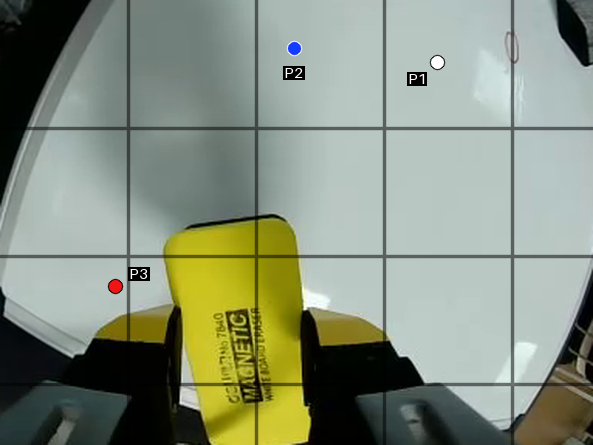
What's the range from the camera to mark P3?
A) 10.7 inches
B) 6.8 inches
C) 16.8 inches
B
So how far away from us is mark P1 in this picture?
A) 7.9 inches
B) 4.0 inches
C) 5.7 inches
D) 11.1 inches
A
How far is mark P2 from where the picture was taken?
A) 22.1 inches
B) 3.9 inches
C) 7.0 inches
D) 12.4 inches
C
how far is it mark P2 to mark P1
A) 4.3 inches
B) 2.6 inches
A
